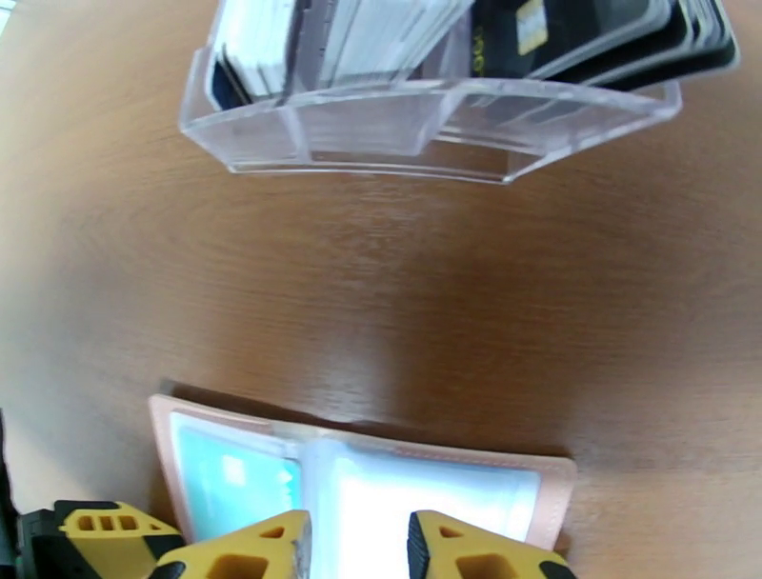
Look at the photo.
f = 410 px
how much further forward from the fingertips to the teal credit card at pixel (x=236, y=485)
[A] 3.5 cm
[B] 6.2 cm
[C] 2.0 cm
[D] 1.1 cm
[A]

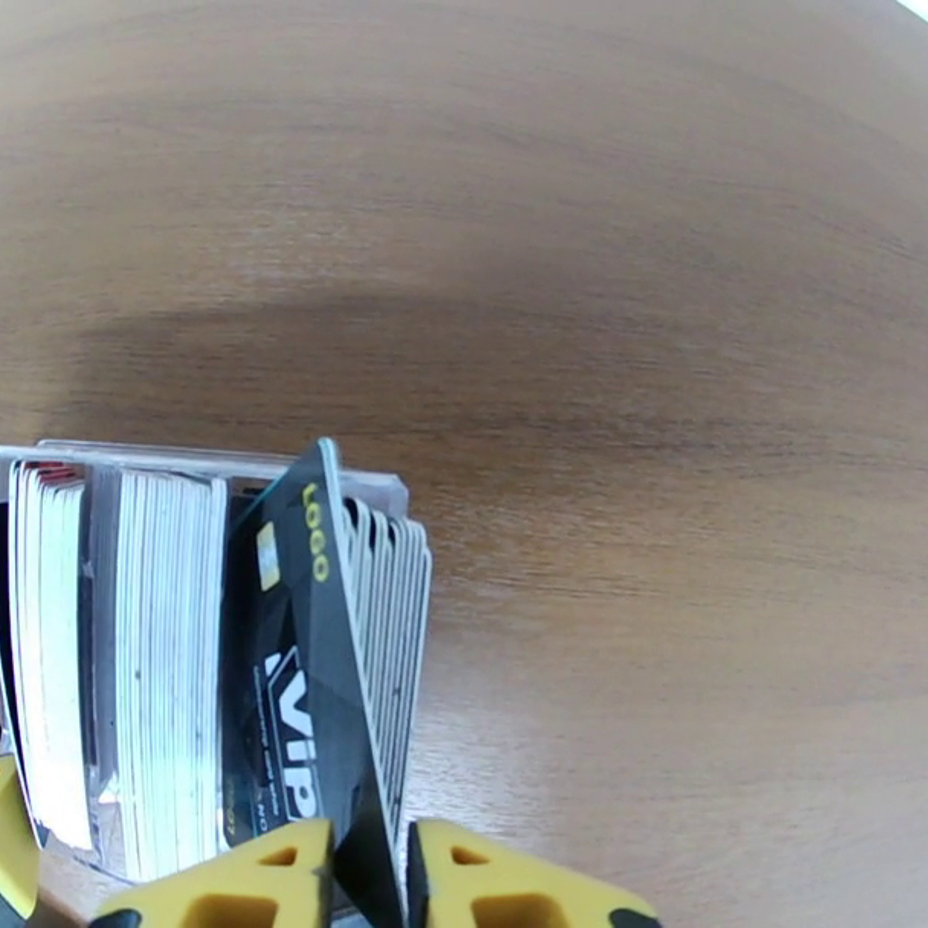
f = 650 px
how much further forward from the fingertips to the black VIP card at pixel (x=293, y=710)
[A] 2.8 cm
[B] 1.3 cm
[B]

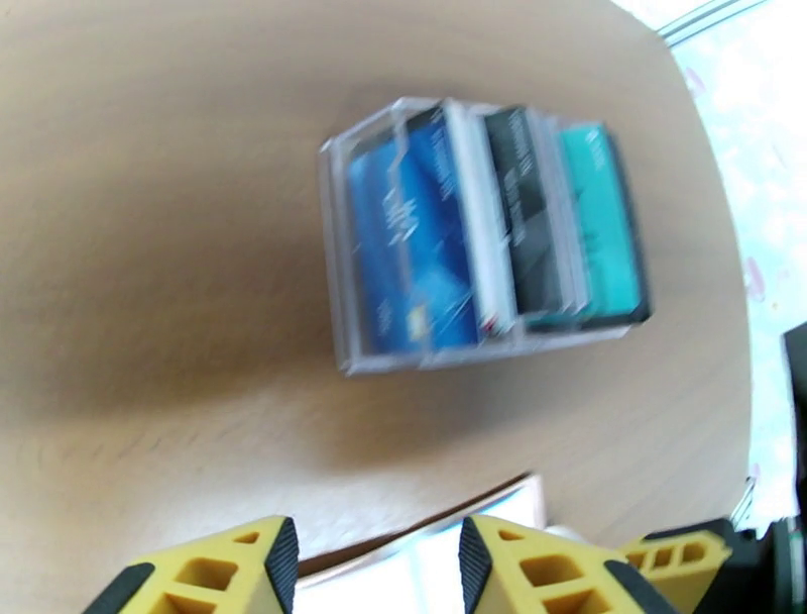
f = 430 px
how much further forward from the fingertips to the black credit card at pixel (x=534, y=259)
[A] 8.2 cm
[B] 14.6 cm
[A]

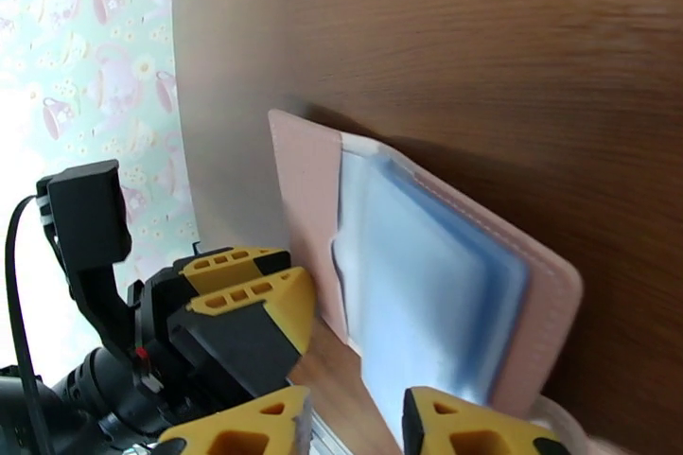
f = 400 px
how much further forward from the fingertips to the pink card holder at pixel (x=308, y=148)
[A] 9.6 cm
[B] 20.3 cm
[A]

